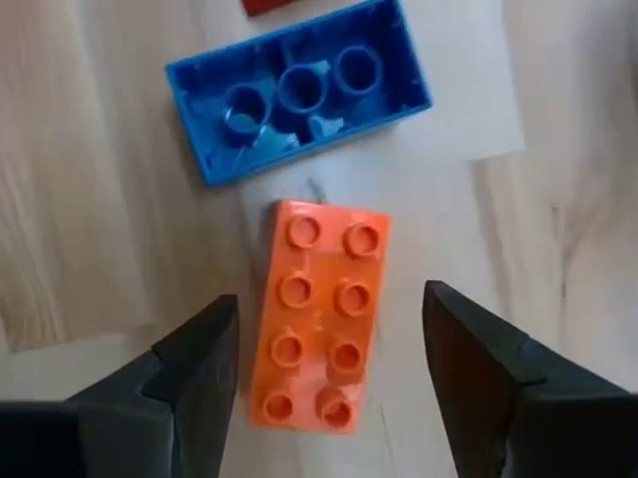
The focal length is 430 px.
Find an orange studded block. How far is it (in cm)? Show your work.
Position in the image: (328, 250)
Edges: (302, 429), (335, 207)
Size in the image = sqrt((335 - 302)^2 + (429 - 207)^2) = 224 px
True size: about 5.6 cm
Depth = focal length * true size / size in the image = 430 * 5.6 / 224 = 10.8 cm
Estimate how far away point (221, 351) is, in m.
0.083
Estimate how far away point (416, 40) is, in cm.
13.8
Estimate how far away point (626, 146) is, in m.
0.147
